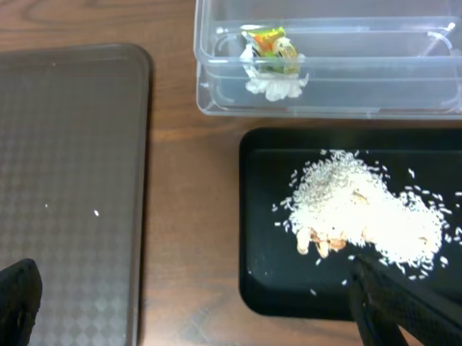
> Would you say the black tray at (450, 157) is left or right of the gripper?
Right
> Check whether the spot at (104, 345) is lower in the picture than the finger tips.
Yes
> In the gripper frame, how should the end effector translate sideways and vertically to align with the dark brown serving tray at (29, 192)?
Left: 19.6 cm; down: 11.1 cm
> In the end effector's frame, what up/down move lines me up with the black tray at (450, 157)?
Down: 5.3 cm
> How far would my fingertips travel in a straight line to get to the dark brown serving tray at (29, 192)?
34.6 cm
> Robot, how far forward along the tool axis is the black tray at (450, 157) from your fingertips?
24.1 cm
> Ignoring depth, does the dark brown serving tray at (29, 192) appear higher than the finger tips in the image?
Yes
